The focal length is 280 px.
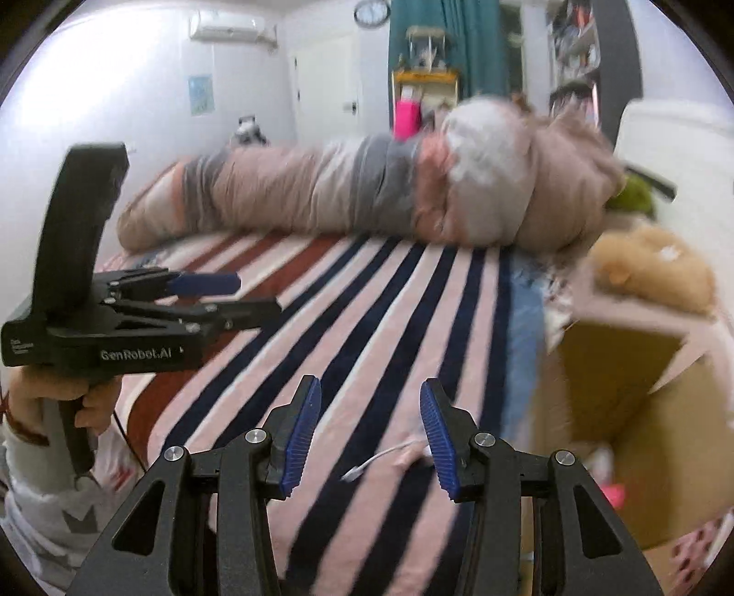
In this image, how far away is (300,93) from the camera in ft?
8.53

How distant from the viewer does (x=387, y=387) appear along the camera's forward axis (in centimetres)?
33.5

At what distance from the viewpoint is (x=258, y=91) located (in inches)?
86.15

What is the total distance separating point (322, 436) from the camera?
0.934 feet

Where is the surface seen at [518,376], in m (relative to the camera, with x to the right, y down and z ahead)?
(0.199, 0.084, 0.327)

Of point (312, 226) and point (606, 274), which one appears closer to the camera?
point (606, 274)

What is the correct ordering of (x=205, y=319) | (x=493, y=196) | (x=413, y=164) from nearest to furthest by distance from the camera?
(x=205, y=319) → (x=493, y=196) → (x=413, y=164)

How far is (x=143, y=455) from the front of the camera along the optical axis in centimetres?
24.9

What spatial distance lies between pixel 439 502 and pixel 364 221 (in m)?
0.58

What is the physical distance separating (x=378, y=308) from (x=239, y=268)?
0.35 meters

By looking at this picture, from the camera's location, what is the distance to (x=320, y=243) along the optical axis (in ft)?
2.21

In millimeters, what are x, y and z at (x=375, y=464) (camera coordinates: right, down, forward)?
(9, 153, 257)

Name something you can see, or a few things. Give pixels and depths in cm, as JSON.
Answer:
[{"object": "plug", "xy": [352, 474], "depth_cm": 24.4}]

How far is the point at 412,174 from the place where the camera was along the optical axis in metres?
0.55

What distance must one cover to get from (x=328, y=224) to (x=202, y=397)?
0.49 metres

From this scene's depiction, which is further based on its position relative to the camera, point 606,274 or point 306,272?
point 306,272

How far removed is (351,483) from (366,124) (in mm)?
3282

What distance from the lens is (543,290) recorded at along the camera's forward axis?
475 millimetres
